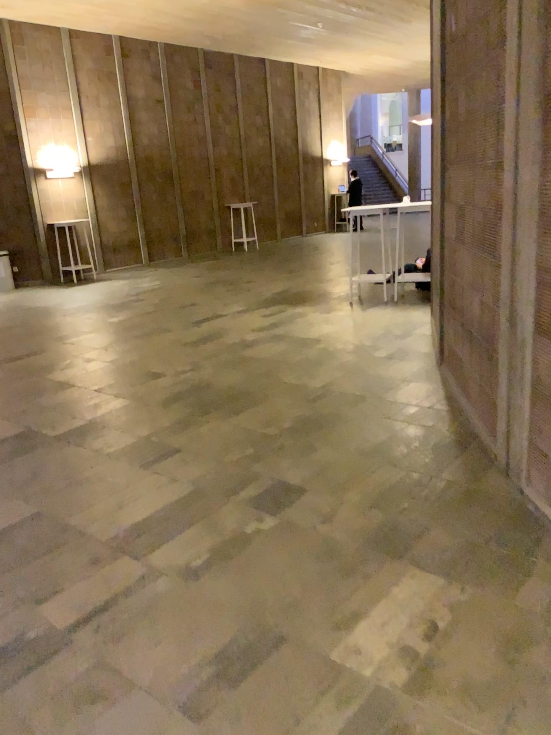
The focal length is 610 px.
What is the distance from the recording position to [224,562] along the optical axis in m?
2.60

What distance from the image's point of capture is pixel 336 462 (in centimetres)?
345

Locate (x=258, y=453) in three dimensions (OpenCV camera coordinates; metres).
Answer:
(-0.10, 0.56, 3.64)

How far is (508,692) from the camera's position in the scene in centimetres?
185

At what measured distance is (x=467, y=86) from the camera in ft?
11.1

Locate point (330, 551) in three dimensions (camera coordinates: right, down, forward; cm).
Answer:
(24, 82, 262)

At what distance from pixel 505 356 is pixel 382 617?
4.64ft

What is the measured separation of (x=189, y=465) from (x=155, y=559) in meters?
0.94

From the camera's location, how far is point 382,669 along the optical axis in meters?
1.97

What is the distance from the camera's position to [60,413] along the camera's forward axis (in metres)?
4.53

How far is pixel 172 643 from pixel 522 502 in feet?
5.62

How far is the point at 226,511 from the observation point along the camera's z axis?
301 cm

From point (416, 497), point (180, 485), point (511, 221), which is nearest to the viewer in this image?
point (511, 221)

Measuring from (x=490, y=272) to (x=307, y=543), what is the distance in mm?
1731

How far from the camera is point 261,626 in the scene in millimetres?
2213

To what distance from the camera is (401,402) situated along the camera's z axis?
4258mm

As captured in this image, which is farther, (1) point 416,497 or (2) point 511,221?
(1) point 416,497

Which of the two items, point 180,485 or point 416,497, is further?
point 180,485

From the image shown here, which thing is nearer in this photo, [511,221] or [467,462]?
[511,221]

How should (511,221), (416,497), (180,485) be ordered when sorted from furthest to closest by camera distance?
(180,485)
(416,497)
(511,221)

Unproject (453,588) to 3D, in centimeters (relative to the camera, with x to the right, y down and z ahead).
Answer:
(68, 87, 232)

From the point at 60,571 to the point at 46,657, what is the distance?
20.8 inches

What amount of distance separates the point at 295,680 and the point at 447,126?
3093mm
